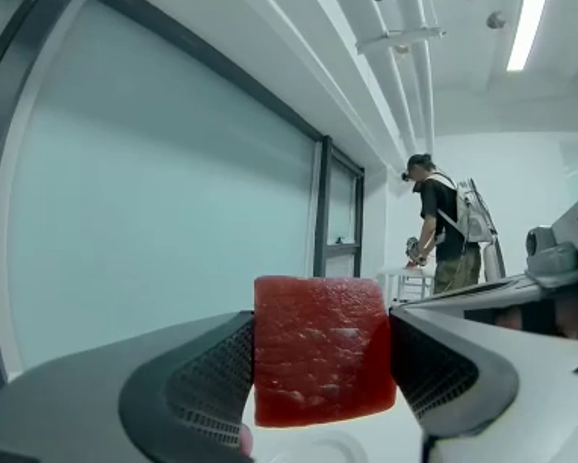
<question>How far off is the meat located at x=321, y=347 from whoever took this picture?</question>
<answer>roughly 8.7 cm</answer>
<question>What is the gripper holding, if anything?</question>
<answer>A red, block-shaped piece</answer>
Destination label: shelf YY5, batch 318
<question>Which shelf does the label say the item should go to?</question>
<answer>Shelf YY5</answer>
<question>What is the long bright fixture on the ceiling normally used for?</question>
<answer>It is used to light the room.</answer>
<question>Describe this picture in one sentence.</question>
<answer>A gripper holds a red block in a white room with a large frosted window, while a person wearing a cap and a backpack stands in the background.</answer>
